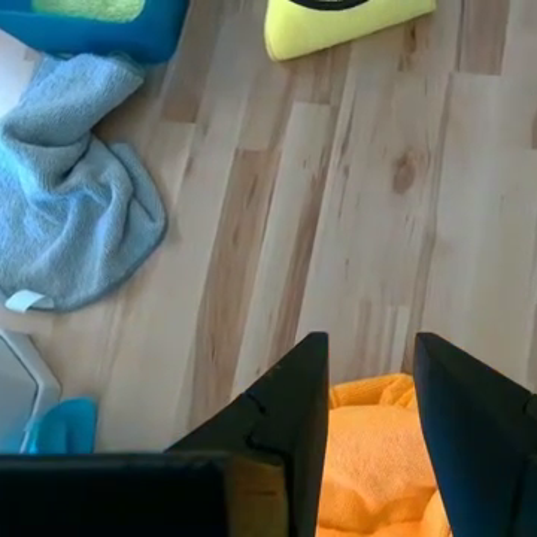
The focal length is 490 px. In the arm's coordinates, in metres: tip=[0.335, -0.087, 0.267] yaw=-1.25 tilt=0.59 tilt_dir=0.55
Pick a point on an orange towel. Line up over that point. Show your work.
Orange towel: at (369, 454)
Spot straight below the gripper: (403, 373)
Offset right in the picture ≈ -0.023 m
Offset up in the picture ≈ -0.053 m
Picture right, in the arm's axes = (cos(yaw), sin(yaw)) = (cos(-1.25), sin(-1.25)) = (0.315, -0.949)
Picture up, in the arm's axes = (-sin(yaw), cos(yaw)) = (0.949, 0.315)
Move = offset right × picture right + offset up × picture up = -0.023 × (0.315, -0.949) + (-0.053) × (0.949, 0.315) = (-0.058, 0.005) m
Target = tip + move = (0.335, -0.087) + (-0.058, 0.005) = (0.277, -0.082) m
Distance to move = √((-0.058)² + 0.005²) = 0.058 m
Lined up to begin with (within 0.02 m)? 0.058 ≥ 0.02, so no
